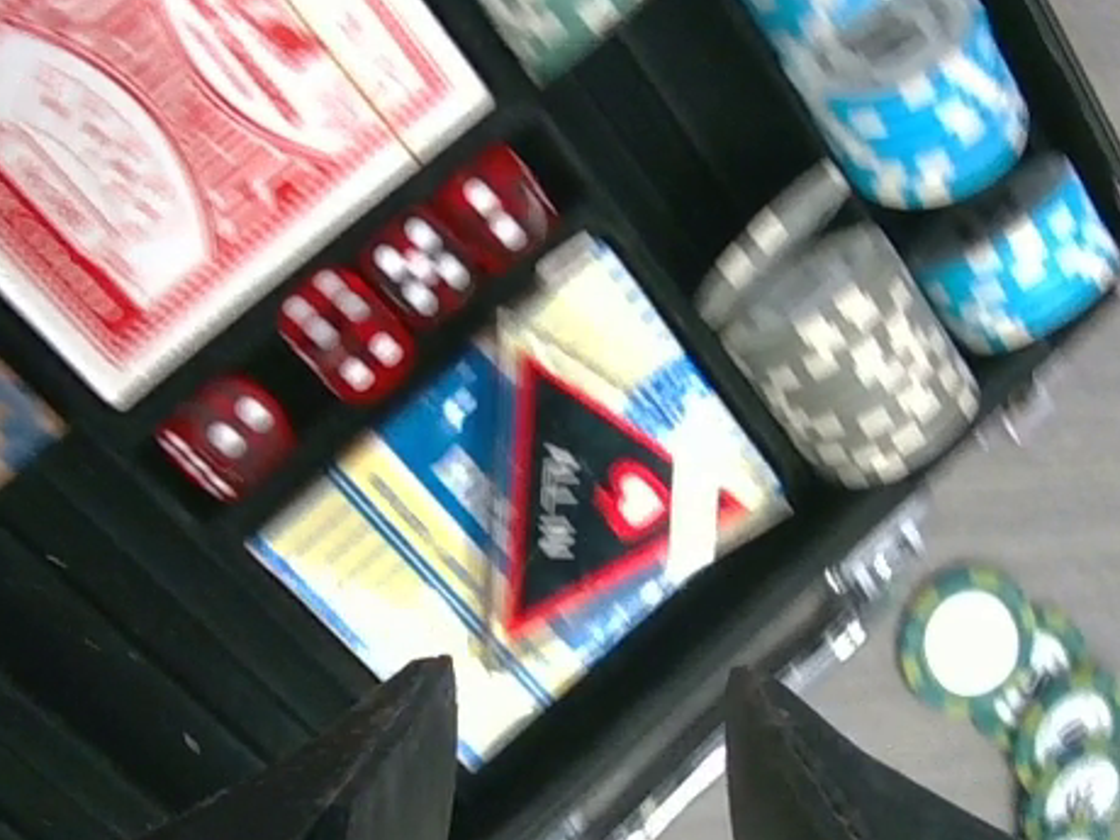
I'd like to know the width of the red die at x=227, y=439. 2 cm
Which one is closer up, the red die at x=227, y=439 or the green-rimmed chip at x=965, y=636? the red die
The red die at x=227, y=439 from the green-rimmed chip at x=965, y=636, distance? 19 cm
